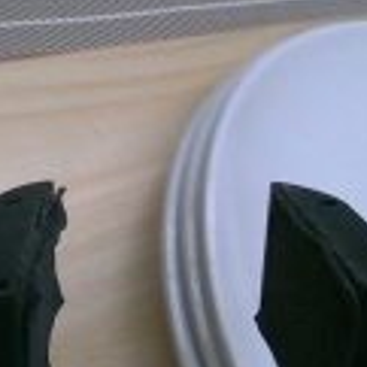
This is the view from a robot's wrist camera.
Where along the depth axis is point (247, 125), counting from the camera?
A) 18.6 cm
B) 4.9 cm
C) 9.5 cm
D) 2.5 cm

A

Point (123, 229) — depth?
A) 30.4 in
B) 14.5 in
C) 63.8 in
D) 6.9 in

D

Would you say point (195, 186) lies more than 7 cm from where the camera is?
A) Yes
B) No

A

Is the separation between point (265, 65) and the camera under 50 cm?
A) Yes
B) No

A

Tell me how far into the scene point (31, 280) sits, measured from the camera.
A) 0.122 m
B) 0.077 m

B

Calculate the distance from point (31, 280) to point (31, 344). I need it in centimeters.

0.8 cm

